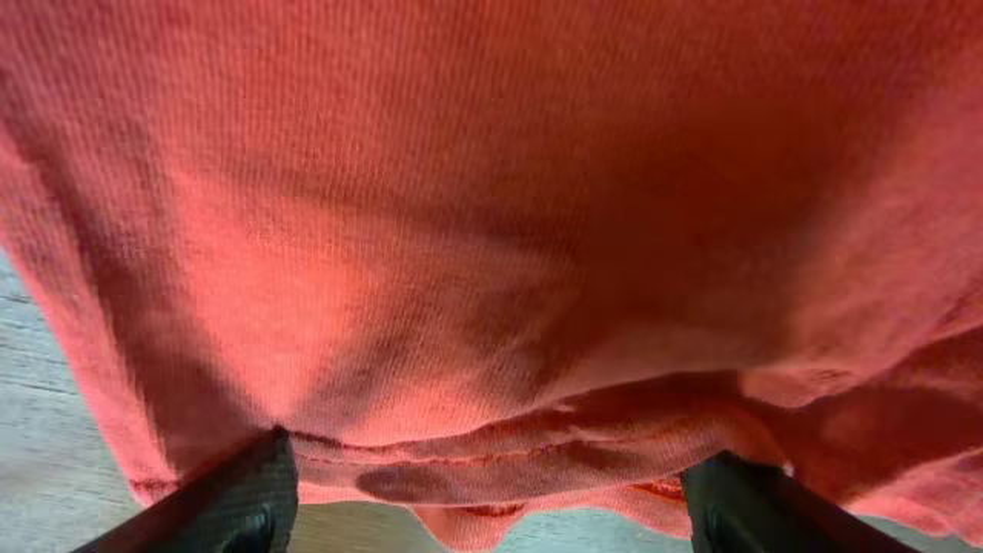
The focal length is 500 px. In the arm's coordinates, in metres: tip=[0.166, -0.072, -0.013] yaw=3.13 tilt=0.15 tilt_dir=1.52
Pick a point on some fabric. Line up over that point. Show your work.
Fabric: at (544, 245)
Where the gripper would land: (487, 453)
Offset right in the image ≈ 0.006 m
Offset up in the image ≈ 0.047 m
Image right, in the arm's axes = (cos(yaw), sin(yaw)) = (cos(3.13), sin(3.13)) = (-1.000, 0.012)
Image up, in the arm's axes = (-sin(yaw), cos(yaw)) = (-0.012, -1.000)
Move = offset right * image right + offset up * image up = 0.006 * (-1.000, 0.012) + 0.047 * (-0.012, -1.000) = (-0.007, -0.047) m
Target = tip + move = (0.166, -0.072) + (-0.007, -0.047) = (0.159, -0.119) m
Distance to move = sqrt((-0.007)^2 + (-0.047)^2) = 0.048 m
Lined up already (within 0.02 m)? 0.048 >= 0.02, so no
